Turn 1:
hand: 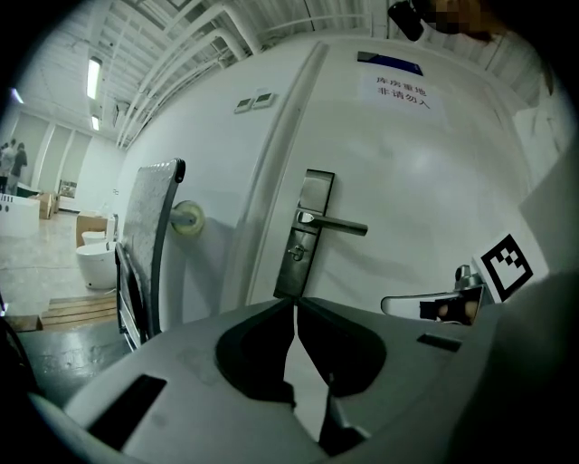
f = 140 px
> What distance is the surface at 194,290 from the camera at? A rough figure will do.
467 mm
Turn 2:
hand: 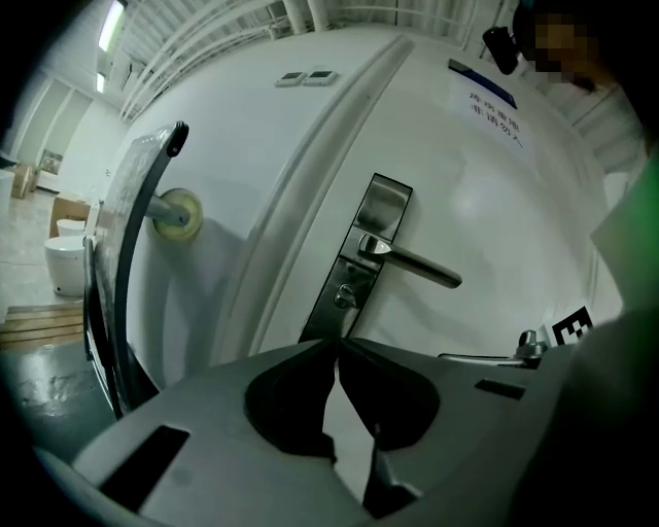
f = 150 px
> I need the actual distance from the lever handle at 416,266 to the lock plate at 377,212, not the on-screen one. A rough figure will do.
105 mm
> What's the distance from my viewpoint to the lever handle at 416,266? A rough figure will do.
161 mm
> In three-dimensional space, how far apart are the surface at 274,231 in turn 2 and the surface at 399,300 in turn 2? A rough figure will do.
238 mm
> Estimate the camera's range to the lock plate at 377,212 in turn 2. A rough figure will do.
224 mm
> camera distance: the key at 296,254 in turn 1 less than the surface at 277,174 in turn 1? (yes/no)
yes
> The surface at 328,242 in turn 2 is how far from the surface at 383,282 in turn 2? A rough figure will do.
104 mm
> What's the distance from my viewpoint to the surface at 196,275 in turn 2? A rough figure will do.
316 mm
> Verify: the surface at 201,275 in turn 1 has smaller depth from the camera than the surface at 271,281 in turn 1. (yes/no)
no
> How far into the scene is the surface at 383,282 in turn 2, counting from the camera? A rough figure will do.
228 mm
